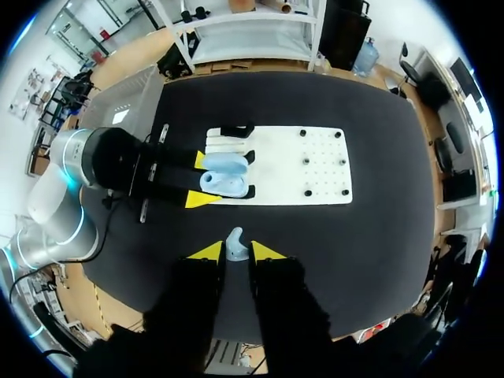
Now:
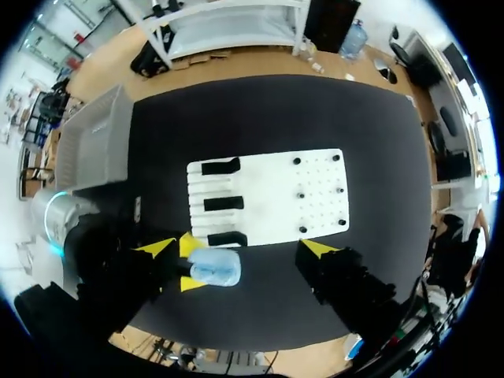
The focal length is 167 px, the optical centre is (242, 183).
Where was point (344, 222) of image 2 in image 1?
[347, 192]
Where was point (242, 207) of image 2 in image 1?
[253, 161]
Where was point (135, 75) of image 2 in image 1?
[160, 75]
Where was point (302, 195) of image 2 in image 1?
[307, 162]
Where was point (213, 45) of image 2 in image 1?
[234, 54]
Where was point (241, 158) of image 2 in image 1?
[255, 126]
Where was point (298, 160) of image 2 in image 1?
[304, 132]
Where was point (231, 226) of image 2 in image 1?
hidden
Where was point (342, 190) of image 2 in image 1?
[343, 162]
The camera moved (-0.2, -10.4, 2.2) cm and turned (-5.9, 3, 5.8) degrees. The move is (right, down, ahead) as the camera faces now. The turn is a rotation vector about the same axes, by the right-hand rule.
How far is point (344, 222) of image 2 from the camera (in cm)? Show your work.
In image 1: (347, 192)
Lens distortion: too large to triangulate
Depth by eye ≈ 26.1 cm
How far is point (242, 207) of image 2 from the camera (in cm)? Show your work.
In image 1: (253, 161)
Lens distortion: small
Without the rotation = (253, 161) rotated by (5.9, -3, -5.8) degrees = (241, 143)
Shift in y = 143 − 207 = -64 px
Pixels from centre = 143 − 183 = -40 px
Depth = (focal length × move down − pixels from centre × move ahead) / shift = (167 × (-10.4) − (-40) × 2.2) / (-64) = (-1736.8 − (-88)) / (-64) = -1648.8 / (-64) = 25.8 cm
